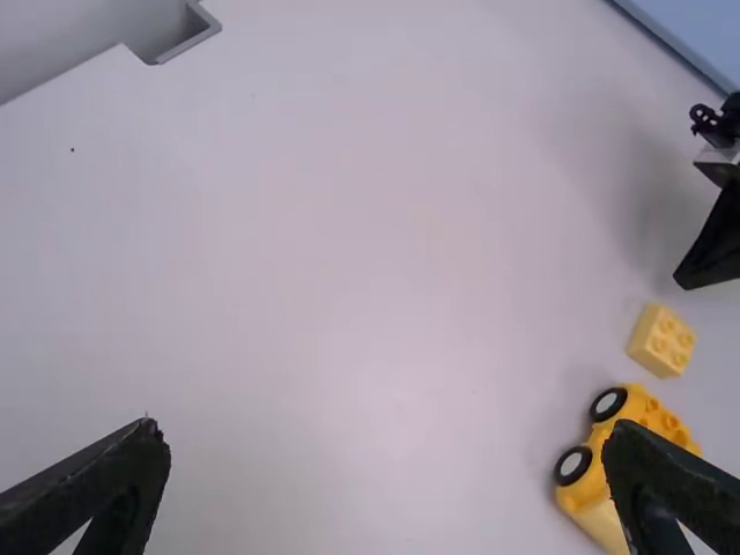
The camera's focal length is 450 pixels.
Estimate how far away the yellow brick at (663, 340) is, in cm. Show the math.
Physical size ≈ 4.3 cm
Opposite edges: (650, 370), (675, 314)
Apparent size = sqrt((675 - 650)^2 + (370 - 314)^2) = 61 px
Distance = focal length * physical size / apparent size = 450 * 4.3 / 61 = 31.7 cm
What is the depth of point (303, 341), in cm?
27.6
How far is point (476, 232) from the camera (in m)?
0.328
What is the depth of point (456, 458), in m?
0.272
